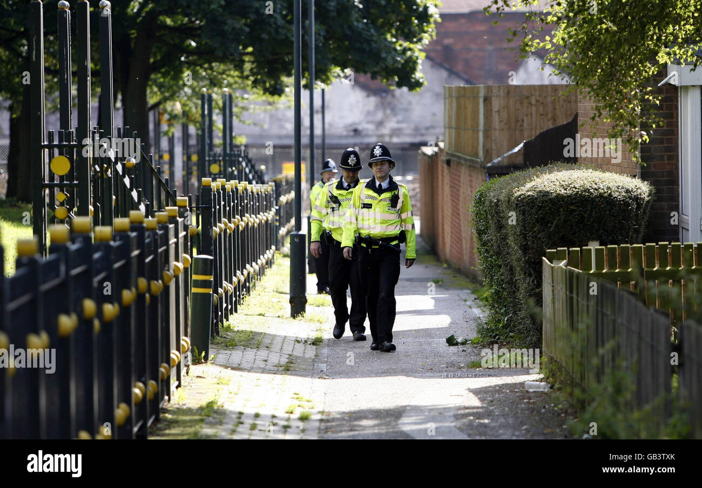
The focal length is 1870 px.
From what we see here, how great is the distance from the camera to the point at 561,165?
19609 millimetres

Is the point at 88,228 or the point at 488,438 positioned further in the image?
the point at 488,438

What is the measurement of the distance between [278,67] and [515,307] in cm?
3005

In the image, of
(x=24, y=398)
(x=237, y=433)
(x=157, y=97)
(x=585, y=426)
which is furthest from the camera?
(x=157, y=97)

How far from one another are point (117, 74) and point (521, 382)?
35.7 meters

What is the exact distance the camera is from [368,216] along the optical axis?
18.3 metres

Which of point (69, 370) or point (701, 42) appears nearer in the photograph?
point (69, 370)

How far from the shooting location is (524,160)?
1186 inches

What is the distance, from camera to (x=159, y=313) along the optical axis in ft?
37.6

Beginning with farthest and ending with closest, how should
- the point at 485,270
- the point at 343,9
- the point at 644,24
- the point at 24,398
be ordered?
the point at 343,9 > the point at 485,270 > the point at 644,24 > the point at 24,398

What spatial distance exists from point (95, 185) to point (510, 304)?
416 cm

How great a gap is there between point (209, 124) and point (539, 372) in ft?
131

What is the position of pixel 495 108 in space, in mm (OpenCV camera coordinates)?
(2603, -2438, 33625)

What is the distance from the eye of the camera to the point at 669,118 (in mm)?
22094

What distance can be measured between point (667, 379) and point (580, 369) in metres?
3.25

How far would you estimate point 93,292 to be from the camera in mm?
8477

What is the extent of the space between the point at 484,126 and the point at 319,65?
10048 millimetres

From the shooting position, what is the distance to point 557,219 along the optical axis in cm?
1575

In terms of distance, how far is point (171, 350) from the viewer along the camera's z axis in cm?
1258

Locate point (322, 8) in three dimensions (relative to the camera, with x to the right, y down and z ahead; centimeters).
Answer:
(-64, -533, 4234)

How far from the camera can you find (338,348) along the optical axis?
1937 centimetres

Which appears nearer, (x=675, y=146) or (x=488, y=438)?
(x=488, y=438)

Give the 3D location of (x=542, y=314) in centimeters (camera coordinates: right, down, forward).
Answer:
(162, 59, 1580)
